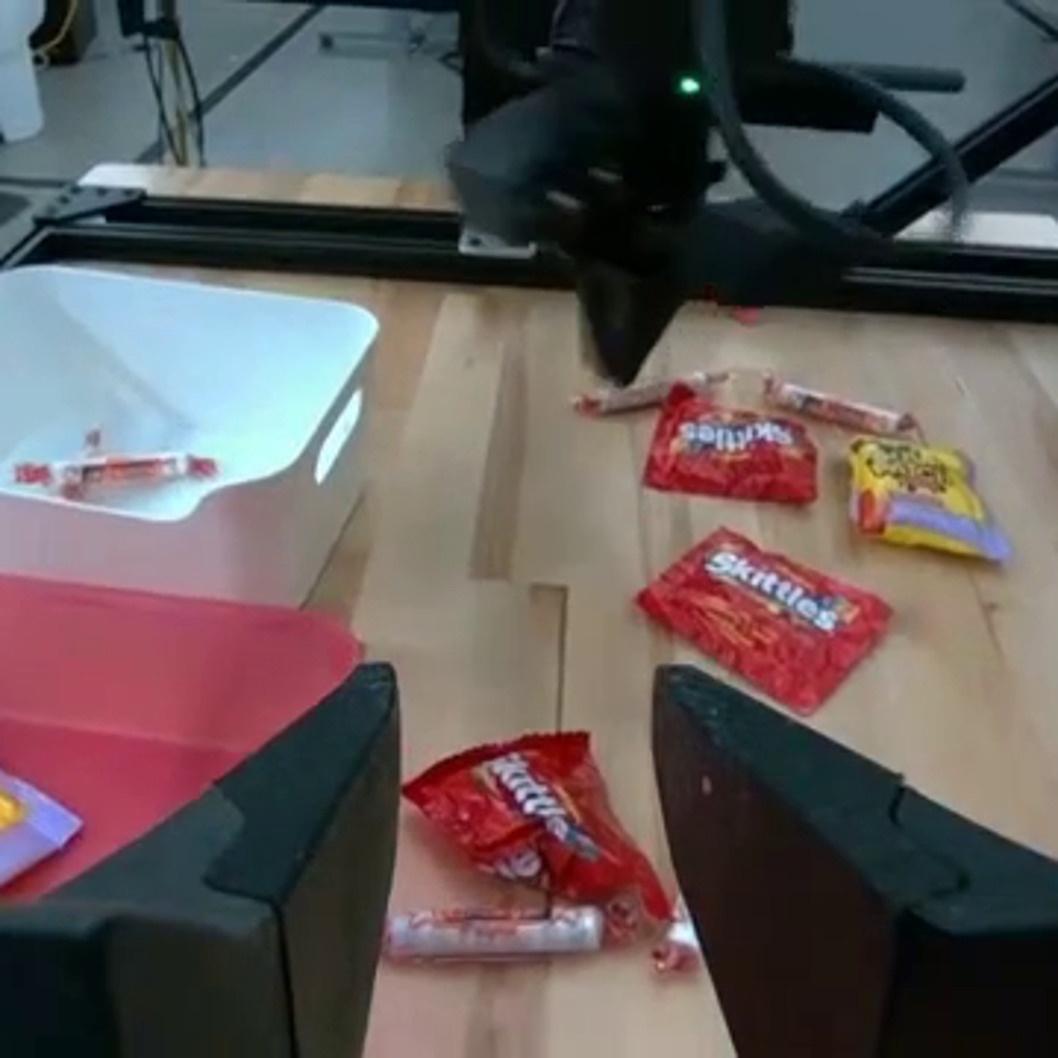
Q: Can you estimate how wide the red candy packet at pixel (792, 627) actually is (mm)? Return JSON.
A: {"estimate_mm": 81}
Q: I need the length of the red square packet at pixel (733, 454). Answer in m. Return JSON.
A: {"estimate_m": 0.079}
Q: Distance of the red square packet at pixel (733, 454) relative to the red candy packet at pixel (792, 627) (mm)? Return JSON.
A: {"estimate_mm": 111}
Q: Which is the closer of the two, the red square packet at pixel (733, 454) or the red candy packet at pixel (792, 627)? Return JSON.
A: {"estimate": "red candy packet"}
